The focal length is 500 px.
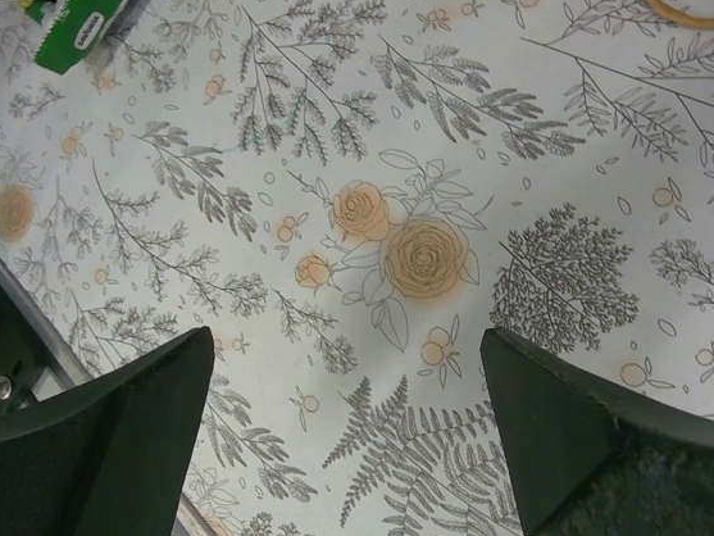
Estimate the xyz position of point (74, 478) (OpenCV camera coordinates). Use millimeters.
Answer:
(-44, 33, 75)

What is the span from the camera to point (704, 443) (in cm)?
6.3

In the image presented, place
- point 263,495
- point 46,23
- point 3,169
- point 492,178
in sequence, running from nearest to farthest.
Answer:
point 492,178 < point 263,495 < point 46,23 < point 3,169

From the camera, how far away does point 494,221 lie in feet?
0.740

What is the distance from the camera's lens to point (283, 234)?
0.263 meters

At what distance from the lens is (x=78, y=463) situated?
0.077 meters

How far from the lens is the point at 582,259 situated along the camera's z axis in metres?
0.211

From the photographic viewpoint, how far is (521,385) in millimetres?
118

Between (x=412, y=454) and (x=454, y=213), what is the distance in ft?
0.368

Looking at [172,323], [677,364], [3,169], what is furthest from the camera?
[3,169]

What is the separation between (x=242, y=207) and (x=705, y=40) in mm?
222

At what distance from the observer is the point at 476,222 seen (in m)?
0.228

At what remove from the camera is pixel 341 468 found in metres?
0.239

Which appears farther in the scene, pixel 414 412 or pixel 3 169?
pixel 3 169

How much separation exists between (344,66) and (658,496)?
0.241m

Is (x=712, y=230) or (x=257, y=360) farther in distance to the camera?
(x=257, y=360)

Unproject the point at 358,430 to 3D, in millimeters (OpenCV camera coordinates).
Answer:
(1, 77, 238)

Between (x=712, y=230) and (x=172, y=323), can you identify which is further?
(x=172, y=323)

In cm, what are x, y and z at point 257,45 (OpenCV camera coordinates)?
(-5.6, -12.5, 28.1)

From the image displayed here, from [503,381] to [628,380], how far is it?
99 millimetres

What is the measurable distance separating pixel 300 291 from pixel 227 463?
10.0 cm

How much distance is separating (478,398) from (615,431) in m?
0.149

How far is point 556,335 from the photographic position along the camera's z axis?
8.32 inches
